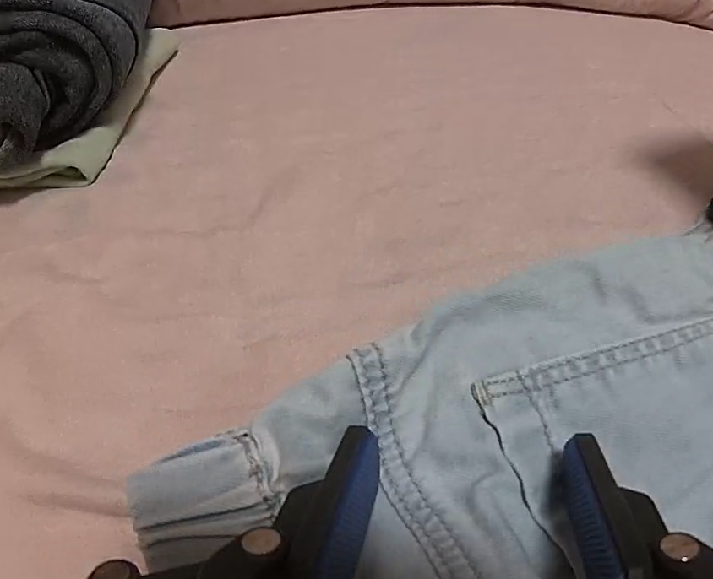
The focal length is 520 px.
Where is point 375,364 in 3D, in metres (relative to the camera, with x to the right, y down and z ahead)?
(0.005, 0.018, 0.127)

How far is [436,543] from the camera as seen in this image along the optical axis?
97 mm

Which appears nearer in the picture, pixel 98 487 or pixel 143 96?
pixel 98 487

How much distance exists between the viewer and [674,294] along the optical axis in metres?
0.14

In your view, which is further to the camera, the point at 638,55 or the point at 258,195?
the point at 638,55

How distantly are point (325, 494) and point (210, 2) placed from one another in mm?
373

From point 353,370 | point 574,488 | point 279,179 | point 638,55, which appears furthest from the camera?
point 638,55

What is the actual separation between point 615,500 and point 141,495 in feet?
0.33

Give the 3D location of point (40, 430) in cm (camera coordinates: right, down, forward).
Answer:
(-9.0, 3.6, 12.0)

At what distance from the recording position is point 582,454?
0.09 m

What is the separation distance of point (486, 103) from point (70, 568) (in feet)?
0.82

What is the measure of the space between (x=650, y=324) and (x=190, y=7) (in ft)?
1.23

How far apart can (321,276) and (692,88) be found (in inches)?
11.53

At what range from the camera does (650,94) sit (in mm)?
261

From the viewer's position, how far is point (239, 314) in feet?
0.48

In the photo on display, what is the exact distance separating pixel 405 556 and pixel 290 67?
267 mm

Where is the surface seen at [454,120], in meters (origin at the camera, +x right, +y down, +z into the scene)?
(0.043, -0.079, 0.227)

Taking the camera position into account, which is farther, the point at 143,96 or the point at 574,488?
the point at 143,96

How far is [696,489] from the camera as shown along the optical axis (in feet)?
0.32

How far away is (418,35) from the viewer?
0.32 metres

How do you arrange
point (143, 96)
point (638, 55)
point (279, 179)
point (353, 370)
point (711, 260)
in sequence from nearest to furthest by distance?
point (353, 370)
point (711, 260)
point (279, 179)
point (143, 96)
point (638, 55)

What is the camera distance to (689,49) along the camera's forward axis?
1.112 feet

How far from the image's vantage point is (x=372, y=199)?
0.602ft
